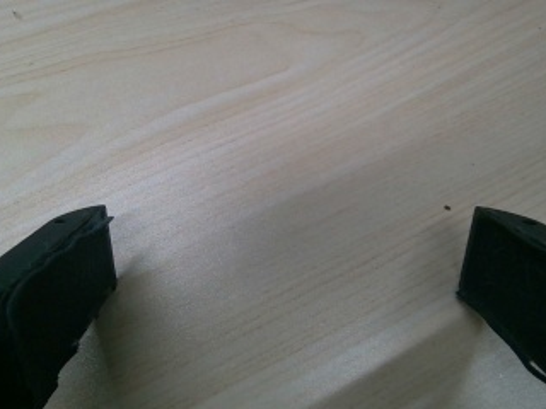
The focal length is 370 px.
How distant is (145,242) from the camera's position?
101mm

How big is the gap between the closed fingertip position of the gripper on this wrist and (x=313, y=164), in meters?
0.021

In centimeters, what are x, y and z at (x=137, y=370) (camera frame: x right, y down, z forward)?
(-3.3, 4.0, 8.7)

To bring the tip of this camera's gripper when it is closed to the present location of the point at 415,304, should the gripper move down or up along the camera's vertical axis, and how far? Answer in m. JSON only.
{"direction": "down", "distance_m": 0.020}

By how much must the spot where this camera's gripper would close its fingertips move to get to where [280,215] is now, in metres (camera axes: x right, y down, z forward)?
(-0.003, -0.003, -0.005)

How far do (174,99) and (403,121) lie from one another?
7.8 centimetres

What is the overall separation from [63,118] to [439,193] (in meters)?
0.122

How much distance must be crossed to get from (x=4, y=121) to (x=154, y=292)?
7.9 cm

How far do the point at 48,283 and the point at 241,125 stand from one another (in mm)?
76

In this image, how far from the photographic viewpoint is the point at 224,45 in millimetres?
138

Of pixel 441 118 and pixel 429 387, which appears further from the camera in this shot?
pixel 441 118

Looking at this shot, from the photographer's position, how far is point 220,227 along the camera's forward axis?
0.105m

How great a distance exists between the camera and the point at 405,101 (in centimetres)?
12.9

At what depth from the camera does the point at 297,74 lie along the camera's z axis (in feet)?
0.435

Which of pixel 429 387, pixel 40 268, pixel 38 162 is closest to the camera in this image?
pixel 40 268

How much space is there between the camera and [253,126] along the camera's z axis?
12.1 centimetres

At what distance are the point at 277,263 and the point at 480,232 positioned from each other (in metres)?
0.049

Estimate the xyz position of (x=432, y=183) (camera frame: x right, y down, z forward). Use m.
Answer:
(0.049, -0.007, 0.115)

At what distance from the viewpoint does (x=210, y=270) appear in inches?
3.91

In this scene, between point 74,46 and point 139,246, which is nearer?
point 139,246

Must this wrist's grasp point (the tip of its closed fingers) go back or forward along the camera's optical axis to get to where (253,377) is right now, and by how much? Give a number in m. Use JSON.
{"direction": "back", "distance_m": 0.024}

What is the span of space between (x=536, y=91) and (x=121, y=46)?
0.151 m

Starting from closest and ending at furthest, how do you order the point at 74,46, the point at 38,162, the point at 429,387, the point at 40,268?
the point at 40,268
the point at 429,387
the point at 38,162
the point at 74,46

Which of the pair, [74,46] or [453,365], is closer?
[453,365]

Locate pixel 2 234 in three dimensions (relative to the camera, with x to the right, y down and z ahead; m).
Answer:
(-0.076, 0.008, 0.100)

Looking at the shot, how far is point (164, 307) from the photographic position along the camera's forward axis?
0.094 meters

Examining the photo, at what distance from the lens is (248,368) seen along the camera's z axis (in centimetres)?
8.9
